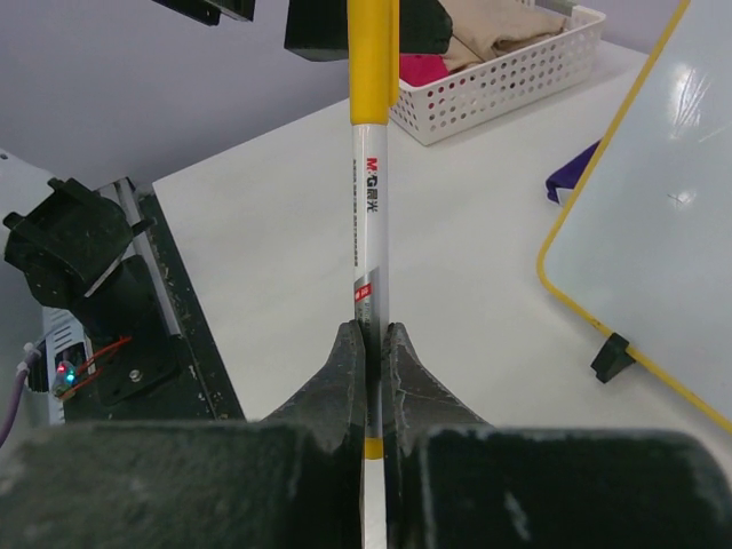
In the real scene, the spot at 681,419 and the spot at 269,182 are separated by 0.517 meters, point to point.
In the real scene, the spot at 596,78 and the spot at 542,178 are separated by 0.246 meters, point to point.
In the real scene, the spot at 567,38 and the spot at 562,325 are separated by 0.406 meters, point to point.
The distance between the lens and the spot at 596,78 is 0.675 meters.
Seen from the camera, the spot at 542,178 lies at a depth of 0.544 meters.
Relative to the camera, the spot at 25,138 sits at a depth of 0.653 meters.
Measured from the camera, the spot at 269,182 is 0.650 meters away.
